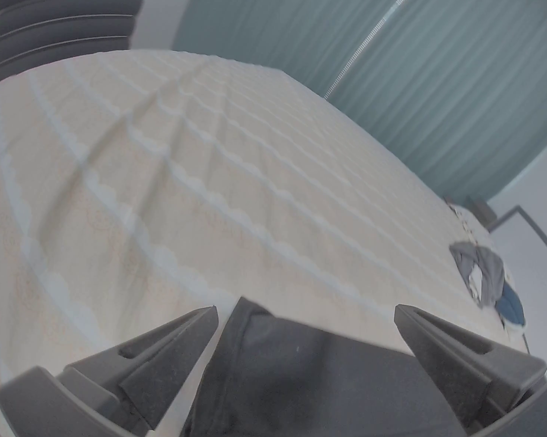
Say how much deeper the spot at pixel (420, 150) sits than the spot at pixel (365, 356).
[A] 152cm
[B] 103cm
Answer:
[B] 103cm
